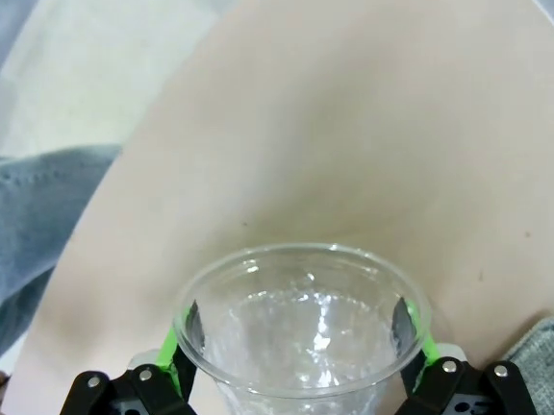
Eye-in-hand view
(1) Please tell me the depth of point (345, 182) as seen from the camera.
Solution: 15.2 centimetres.
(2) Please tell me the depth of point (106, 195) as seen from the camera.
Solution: 16.5 centimetres.
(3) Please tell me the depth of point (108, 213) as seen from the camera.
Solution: 16.7 centimetres.
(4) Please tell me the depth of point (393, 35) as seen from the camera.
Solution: 13.6 centimetres.
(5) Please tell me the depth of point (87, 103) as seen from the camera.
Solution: 110.9 centimetres.
